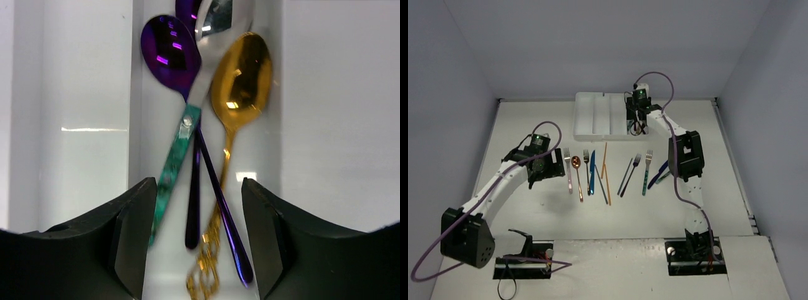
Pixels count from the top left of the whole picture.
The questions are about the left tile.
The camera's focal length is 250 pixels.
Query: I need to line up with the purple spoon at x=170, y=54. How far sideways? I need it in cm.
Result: Left by 2.0 centimeters
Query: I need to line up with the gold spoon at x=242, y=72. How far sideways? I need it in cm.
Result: Right by 3.1 centimeters
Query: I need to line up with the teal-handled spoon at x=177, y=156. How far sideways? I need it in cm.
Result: Left by 1.6 centimeters
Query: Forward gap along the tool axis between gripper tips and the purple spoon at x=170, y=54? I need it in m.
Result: ~0.085 meters
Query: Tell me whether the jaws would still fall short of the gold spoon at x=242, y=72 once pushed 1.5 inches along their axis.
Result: Yes
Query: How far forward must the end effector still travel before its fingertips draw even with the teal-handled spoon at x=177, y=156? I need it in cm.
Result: ~3.4 centimeters
